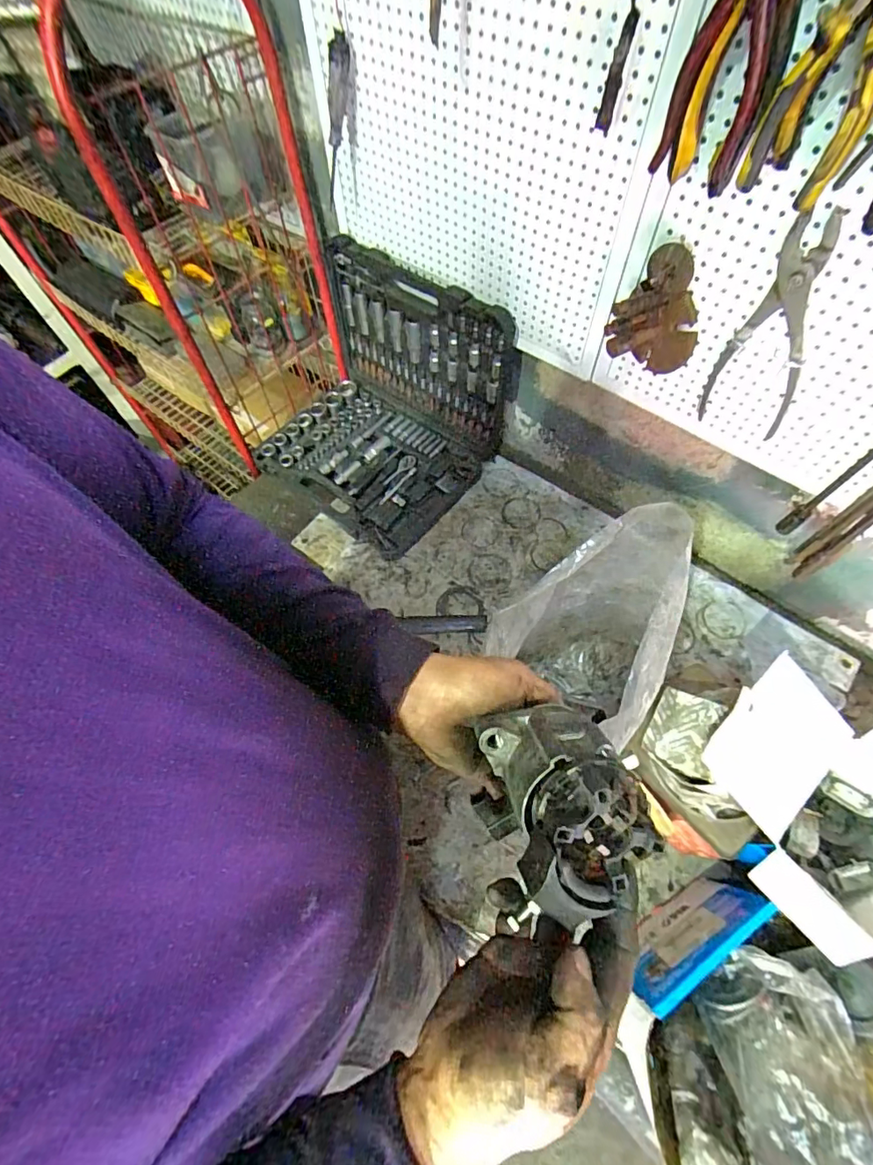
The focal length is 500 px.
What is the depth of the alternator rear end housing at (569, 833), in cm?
30.9
